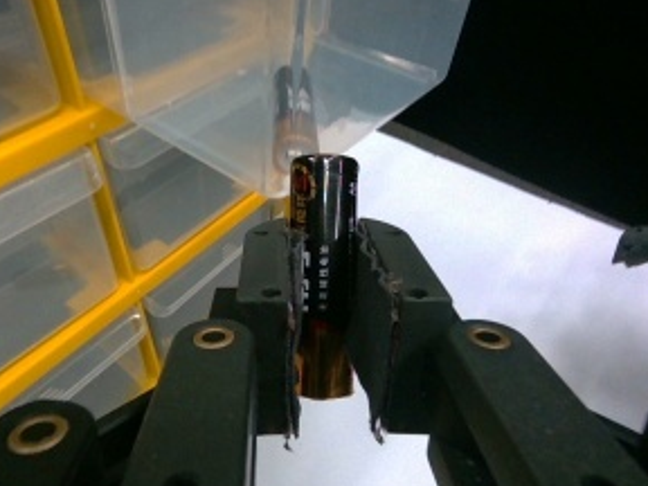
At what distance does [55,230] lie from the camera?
185mm

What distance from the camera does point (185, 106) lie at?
145mm

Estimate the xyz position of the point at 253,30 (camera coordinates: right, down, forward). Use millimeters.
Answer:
(-17, -51, 116)

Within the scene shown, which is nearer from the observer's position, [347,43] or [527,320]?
[347,43]

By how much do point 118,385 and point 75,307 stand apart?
0.078 m

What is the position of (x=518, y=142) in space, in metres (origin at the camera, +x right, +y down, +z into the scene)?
(0.495, -0.257, 1.305)

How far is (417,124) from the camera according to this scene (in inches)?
57.51

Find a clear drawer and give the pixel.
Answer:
(250,66)

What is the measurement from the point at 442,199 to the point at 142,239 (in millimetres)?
344

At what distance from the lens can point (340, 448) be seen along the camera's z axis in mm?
310

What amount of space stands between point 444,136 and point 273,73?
1.378 m

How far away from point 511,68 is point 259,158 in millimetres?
1220

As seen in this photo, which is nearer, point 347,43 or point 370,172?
point 347,43

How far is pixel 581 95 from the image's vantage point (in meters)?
1.144

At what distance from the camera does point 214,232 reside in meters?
0.278

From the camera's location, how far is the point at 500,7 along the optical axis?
3.730 feet

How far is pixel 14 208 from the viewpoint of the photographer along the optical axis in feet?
0.523

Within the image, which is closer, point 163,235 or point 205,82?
point 205,82
